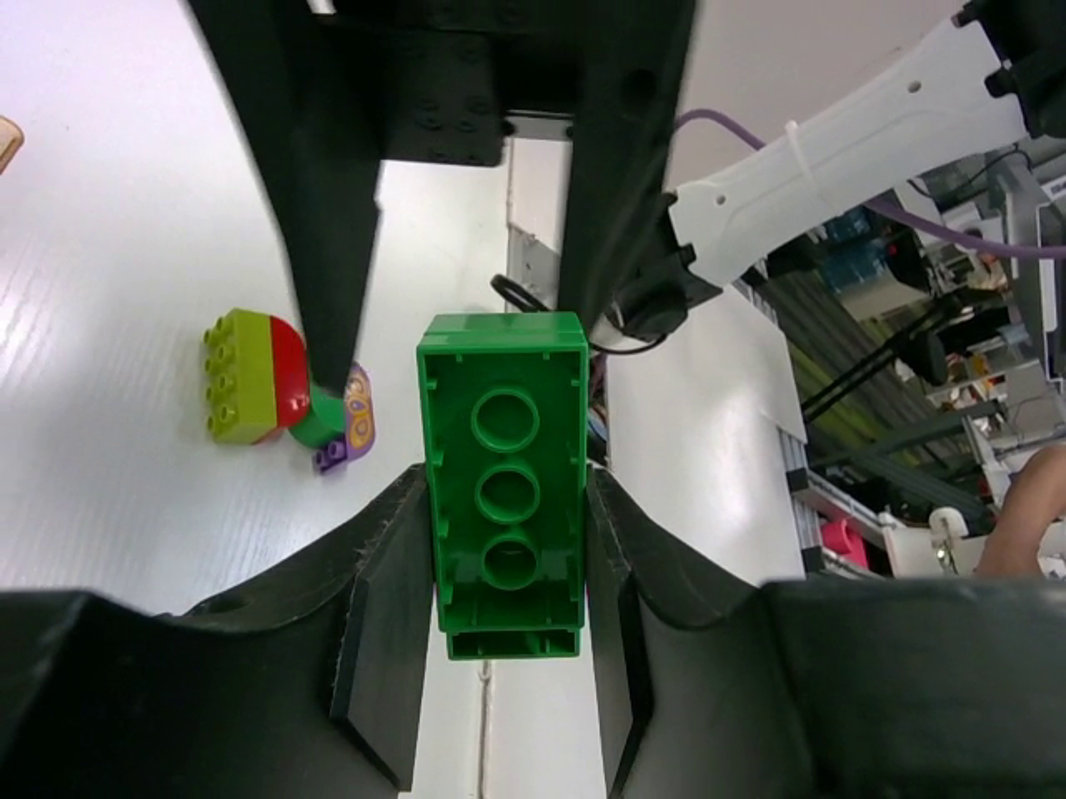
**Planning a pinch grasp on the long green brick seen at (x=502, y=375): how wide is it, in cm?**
3.1

